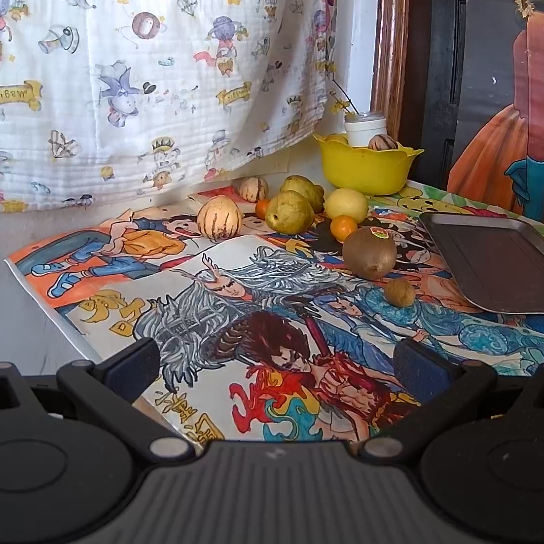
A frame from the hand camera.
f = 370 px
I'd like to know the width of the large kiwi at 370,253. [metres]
about 0.055 metres
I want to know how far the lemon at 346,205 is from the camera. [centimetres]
about 49.9 centimetres
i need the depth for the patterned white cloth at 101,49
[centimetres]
about 31.4 centimetres
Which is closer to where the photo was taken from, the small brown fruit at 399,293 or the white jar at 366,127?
the small brown fruit
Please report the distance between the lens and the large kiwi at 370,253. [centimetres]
about 35.0 centimetres
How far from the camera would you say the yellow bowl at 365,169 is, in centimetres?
about 63.8 centimetres
